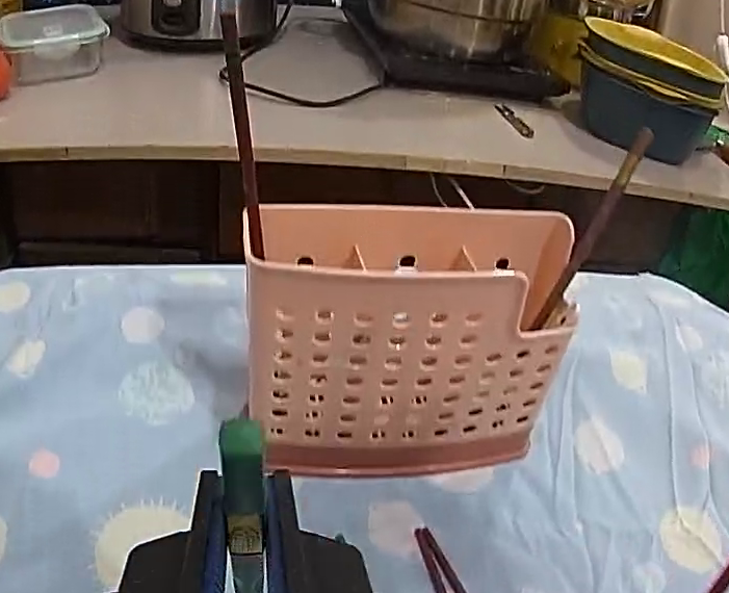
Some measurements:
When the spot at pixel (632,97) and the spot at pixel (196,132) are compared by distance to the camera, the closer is the spot at pixel (196,132).
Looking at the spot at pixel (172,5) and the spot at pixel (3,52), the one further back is the spot at pixel (172,5).
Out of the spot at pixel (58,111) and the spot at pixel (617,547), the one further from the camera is the spot at pixel (58,111).
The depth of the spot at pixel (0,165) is 71.1 centimetres.
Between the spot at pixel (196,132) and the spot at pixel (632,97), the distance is 55.4 centimetres.
